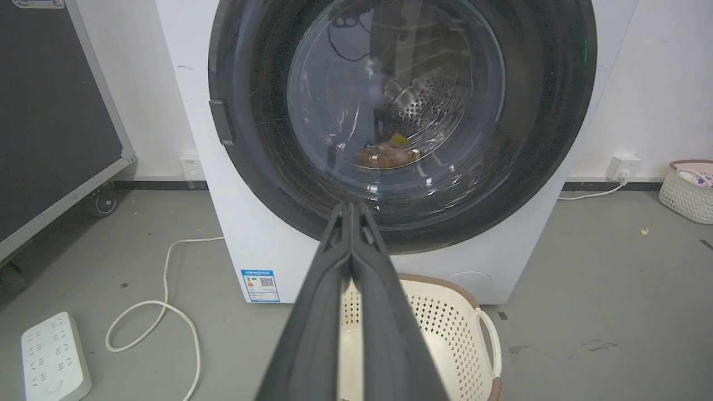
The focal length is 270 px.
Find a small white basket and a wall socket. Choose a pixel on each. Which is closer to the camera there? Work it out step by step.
Small white basket: pixel (449, 313), depth: about 54.7 cm
Wall socket: pixel (189, 160), depth: about 104.5 cm
Depths: 54.7 < 104.5
Closer: small white basket
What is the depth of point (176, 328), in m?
0.618
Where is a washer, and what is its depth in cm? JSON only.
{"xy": [409, 106], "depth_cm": 42.5}
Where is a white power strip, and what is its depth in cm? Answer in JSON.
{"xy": [70, 379], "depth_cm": 49.0}
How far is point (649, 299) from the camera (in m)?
0.655
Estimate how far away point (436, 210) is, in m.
0.444
